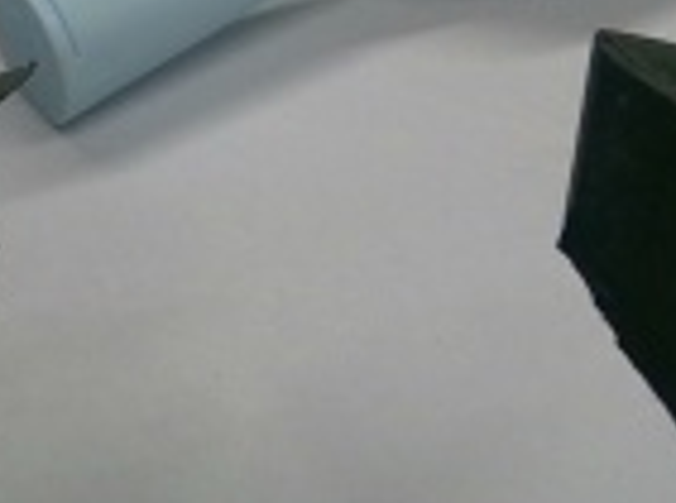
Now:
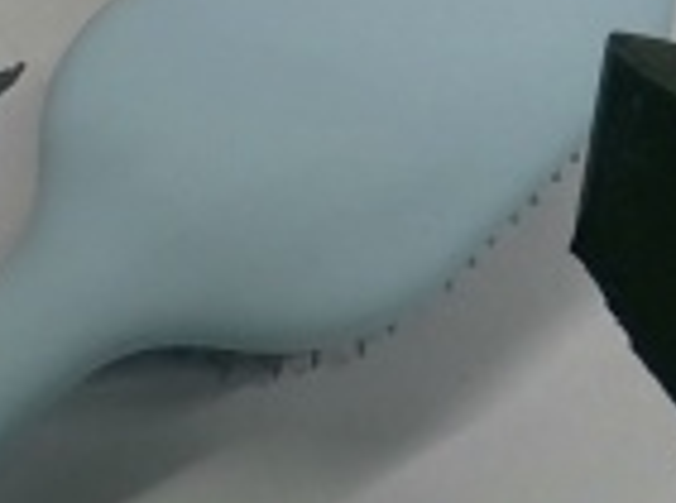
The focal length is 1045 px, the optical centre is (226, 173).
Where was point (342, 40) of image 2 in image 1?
out of view
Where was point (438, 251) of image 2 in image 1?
out of view
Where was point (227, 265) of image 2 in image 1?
out of view
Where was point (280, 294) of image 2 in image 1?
out of view
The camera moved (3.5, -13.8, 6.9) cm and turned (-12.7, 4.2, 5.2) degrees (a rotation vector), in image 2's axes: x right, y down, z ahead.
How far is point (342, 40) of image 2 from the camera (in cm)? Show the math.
Match in image 1: out of view, so can't triangulate
Depth ≈ 16.2 cm
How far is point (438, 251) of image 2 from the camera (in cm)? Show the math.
Match in image 1: out of view, so can't triangulate
Depth ≈ 15.4 cm
